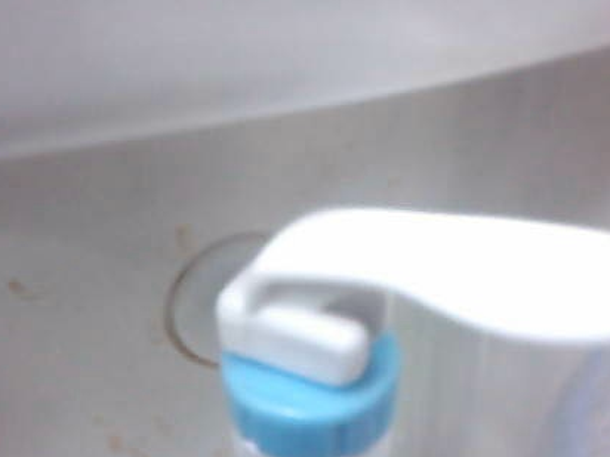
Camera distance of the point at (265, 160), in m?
about 0.129 m
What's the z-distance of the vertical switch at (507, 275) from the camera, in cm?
about 7.2 cm
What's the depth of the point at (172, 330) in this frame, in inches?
about 5.5 in
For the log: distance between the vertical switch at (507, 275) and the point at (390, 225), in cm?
about 1.6 cm
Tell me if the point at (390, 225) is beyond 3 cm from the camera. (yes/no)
yes
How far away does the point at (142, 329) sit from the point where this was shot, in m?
about 0.137 m
